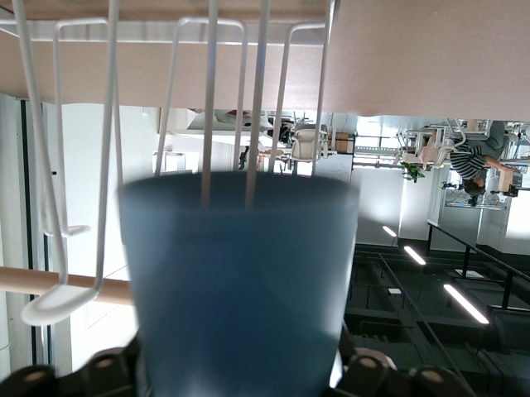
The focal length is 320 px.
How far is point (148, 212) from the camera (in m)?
0.084
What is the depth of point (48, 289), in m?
0.176
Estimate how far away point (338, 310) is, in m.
0.100
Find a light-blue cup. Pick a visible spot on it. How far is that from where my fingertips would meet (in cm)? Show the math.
Where the fingertips would meet: pixel (247, 323), depth ≈ 16.4 cm
Light-blue cup: pixel (240, 289), depth ≈ 8.4 cm
Ahead = object depth − fingertip depth = 8.4 − 16.4 = -8.0 cm
Right of the fingertips ≈ 0.3 cm
Down from the fingertips ≈ -3.9 cm
Total distance = √(ahead² + right² + down²) = √((-8.0)² + 0.3² + (-3.9)²) = 8.9 cm
